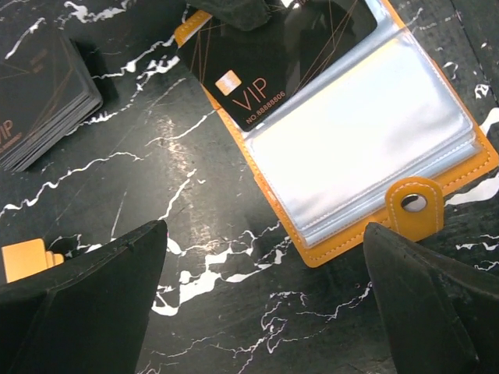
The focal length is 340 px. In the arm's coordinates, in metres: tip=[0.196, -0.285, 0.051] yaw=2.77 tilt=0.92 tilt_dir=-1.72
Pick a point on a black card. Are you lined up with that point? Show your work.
Black card: pixel (253, 66)
Spot straight below the gripper: (280, 224)
Error right in the image: about -0.011 m
Error up in the image: about 0.080 m
Image right, in the arm's axes = (cos(yaw), sin(yaw)) = (cos(2.77), sin(2.77)) = (-0.932, 0.363)
Image up, in the arm's axes = (-sin(yaw), cos(yaw)) = (-0.363, -0.932)
Move = error right * image right + error up * image up = -0.011 * (-0.932, 0.363) + 0.080 * (-0.363, -0.932) = (-0.019, -0.079) m
New position = tip + move = (0.196, -0.285) + (-0.019, -0.079) = (0.177, -0.364) m
Distance to move = sqrt((-0.019)^2 + (-0.079)^2) = 0.081 m
Lined up (within 0.02 m)? 0.081 >= 0.02, so no
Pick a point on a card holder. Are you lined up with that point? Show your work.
Card holder: pixel (375, 135)
Spot straight below the gripper: (280, 224)
Error right in the image: about 0.047 m
Error up in the image: about 0.044 m
Image right, in the arm's axes = (cos(yaw), sin(yaw)) = (cos(2.77), sin(2.77)) = (-0.932, 0.363)
Image up, in the arm's axes = (-sin(yaw), cos(yaw)) = (-0.363, -0.932)
Move = error right * image right + error up * image up = 0.047 * (-0.932, 0.363) + 0.044 * (-0.363, -0.932) = (-0.060, -0.024) m
New position = tip + move = (0.196, -0.285) + (-0.060, -0.024) = (0.136, -0.309) m
Distance to move = sqrt((-0.060)^2 + (-0.024)^2) = 0.065 m
Lined up (within 0.02 m)? 0.065 >= 0.02, so no
